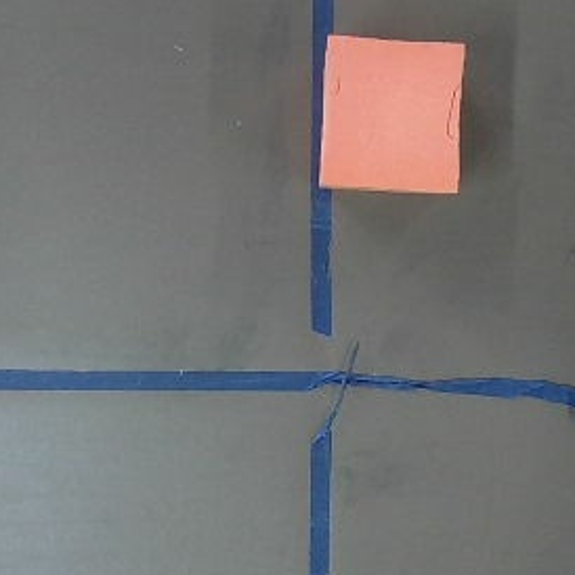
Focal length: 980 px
Ignore everything else; how wide is the orange block? No need to be exact. Write numbers in words.
fifty-eight millimetres
please estimate depth for the orange block
No need to be exact. Write numbers in words.
four hundred twenty-one millimetres
